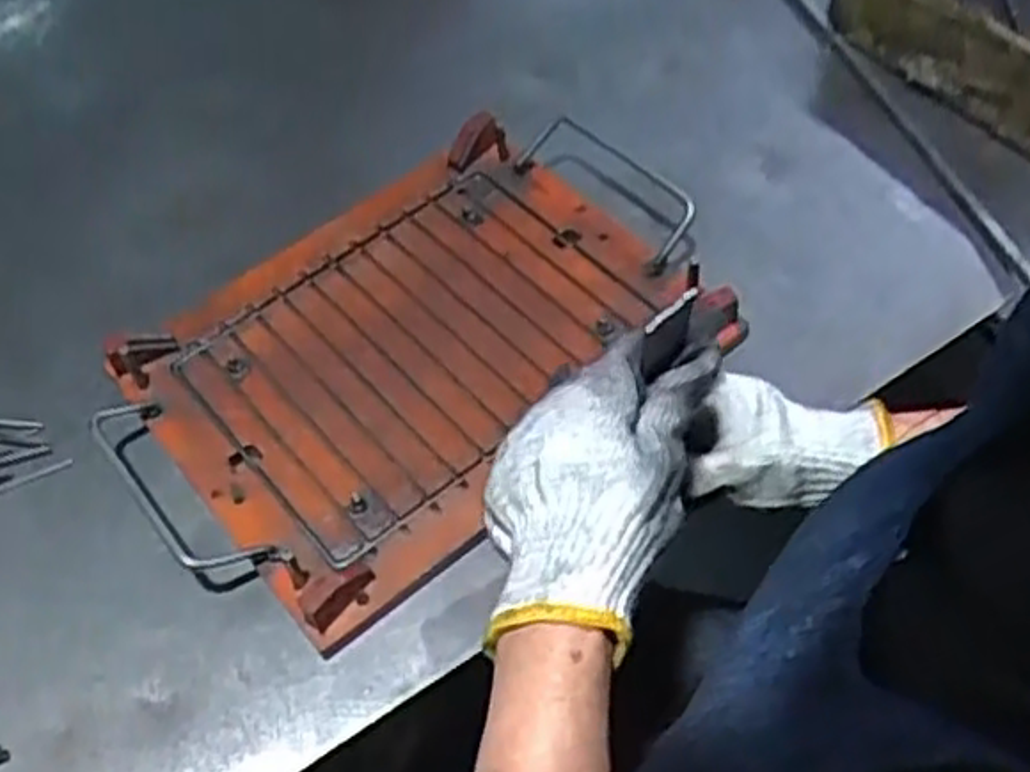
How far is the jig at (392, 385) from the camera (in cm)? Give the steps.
Endpoints: (177, 562), (676, 187)
True size ≈ 36.9 cm
Size in pixels = √((676 - 177)² + (562 - 187)²) = 624 px
Focal length ≈ 1100 px
Depth = focal length · true size / size in pixels = 1100 · 36.9 / 624 = 65.0 cm
